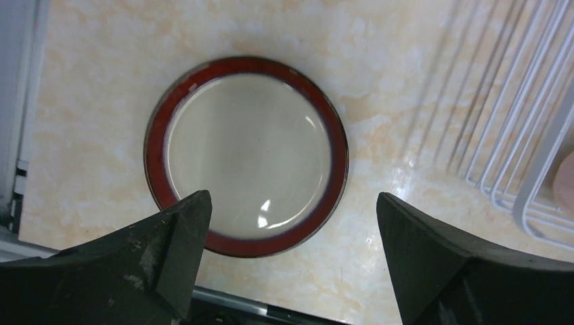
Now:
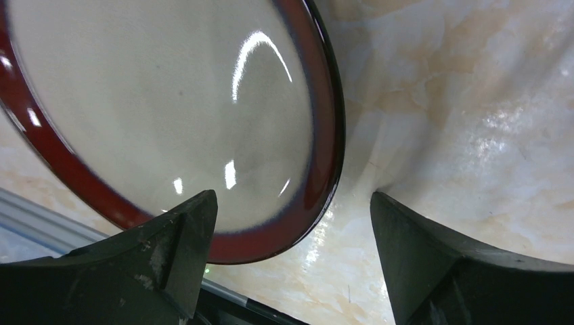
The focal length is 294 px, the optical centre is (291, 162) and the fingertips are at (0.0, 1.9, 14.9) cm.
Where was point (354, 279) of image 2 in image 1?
[344, 261]
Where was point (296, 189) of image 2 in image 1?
[313, 208]
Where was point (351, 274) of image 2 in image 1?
[343, 257]
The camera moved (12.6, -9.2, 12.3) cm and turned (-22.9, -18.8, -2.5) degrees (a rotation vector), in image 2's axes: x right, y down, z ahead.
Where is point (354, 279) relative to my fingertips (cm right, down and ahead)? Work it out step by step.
Match in image 1: (344, 261)
Lens distortion: small
Without the rotation = (344, 261) rotated by (22.9, 18.8, 2.5) degrees = (447, 148)
Shift in y = 148 − 279 = -131 px
Pixels from centre = 148 − 162 = -14 px
Depth = (focal length × move down − pixels from centre × move ahead) / shift = (294 × (-9.2) − (-14) × 12.3) / (-131) = (-2704.8 − (-172.2)) / (-131) = -2532.6 / (-131) = 19.3 cm
Right of the camera = (x − centre x) × depth / focal length = (354 − 291) × 19.3 / 294 = 4.1 cm
Down from the camera = (y − centre y) × depth / focal length = (279 − 162) × 19.3 / 294 = 7.7 cm
From the fingertips = (right, down, depth) − fingertips = (4.1, 7.7, 19.3) − (0.0, 1.9, 14.9) = (4.1, 5.8, 4.4) cm
Is that point where the fingertips would close? no
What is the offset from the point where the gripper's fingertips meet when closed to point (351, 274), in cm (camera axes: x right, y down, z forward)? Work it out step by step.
Match in image 1: (343, 257)
Lens distortion: small
Without the rotation = (343, 257) rotated by (22.9, 18.8, 2.5) degrees = (446, 144)
Shift in y = 144 − 274 = -130 px
Pixels from centre = 144 − 162 = -18 px
Depth = (focal length × move down − pixels from centre × move ahead) / shift = (294 × (-9.2) − (-18) × 12.3) / (-130) = (-2704.8 − (-221.4)) / (-130) = -2483.4 / (-130) = 19.1 cm
Right of the camera = (x − centre x) × depth / focal length = (351 − 291) × 19.1 / 294 = 3.9 cm
Down from the camera = (y − centre y) × depth / focal length = (274 − 162) × 19.1 / 294 = 7.3 cm
From the fingertips = (right, down, depth) − fingertips = (3.9, 7.3, 19.1) − (0.0, 1.9, 14.9) = (3.9, 5.4, 4.2) cm
Is that point where the fingertips would close? no
